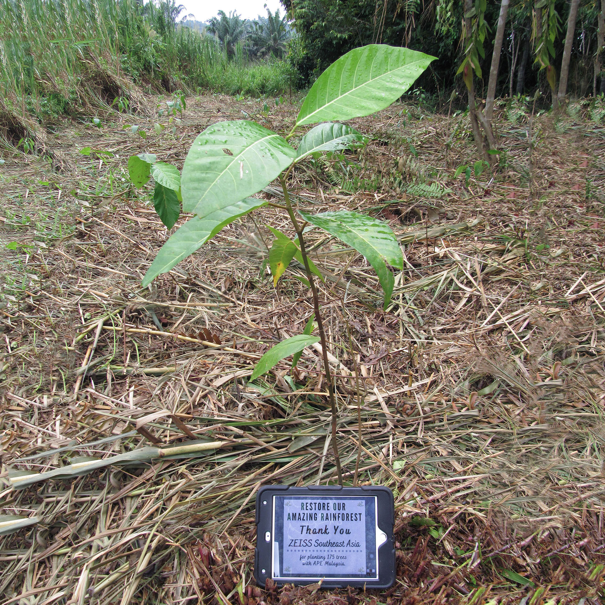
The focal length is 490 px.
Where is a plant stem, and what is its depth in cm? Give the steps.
Position in the image: (318, 324)
Edge pixels: (282, 178), (340, 483)
Size in pixels = sqrt((340 - 282)^2 + (483 - 178)^2) = 310 px
Physical size ≈ 50.2 cm
Distance = focal length * physical size / size in pixels = 490 * 50.2 / 310 = 79.3 cm
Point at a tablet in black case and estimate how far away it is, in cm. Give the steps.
Position in the image: (325, 536)
Edge pixels: (256, 532), (392, 539)
Size in pixels = sqrt((392 - 256)^2 + (539 - 532)^2) = 136 px
Physical size ≈ 23.6 cm
Distance = focal length * physical size / size in pixels = 490 * 23.6 / 136 = 85.0 cm
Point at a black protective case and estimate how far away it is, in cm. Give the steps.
Position in the image: (326, 490)
Edge pixels: (256, 527), (392, 537)
Size in pixels = sqrt((392 - 256)^2 + (537 - 527)^2) = 136 px
Physical size ≈ 23.6 cm
Distance = focal length * physical size / size in pixels = 490 * 23.6 / 136 = 85.0 cm
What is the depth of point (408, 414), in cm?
114.4
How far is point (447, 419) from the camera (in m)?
1.132
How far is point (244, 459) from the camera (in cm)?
102.0
